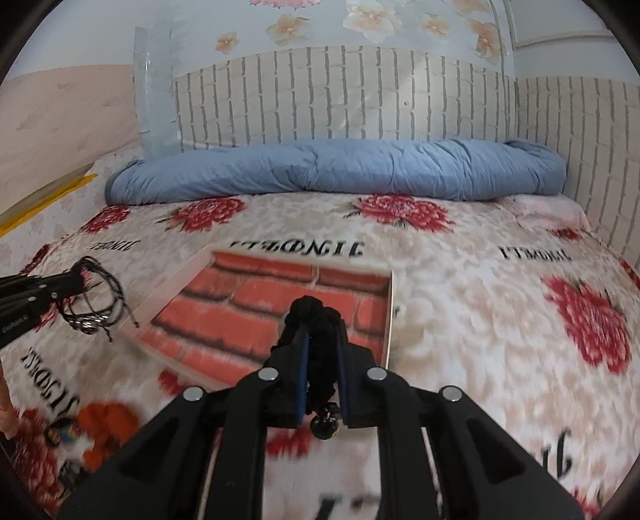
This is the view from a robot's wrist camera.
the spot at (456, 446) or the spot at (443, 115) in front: The spot at (456, 446)
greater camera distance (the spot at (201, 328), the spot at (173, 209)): The spot at (173, 209)
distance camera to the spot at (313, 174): 0.75 metres
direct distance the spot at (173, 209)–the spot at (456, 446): 0.94 metres
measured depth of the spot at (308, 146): 0.83 metres
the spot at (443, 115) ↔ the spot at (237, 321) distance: 1.24 metres
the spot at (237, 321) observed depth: 0.32 metres
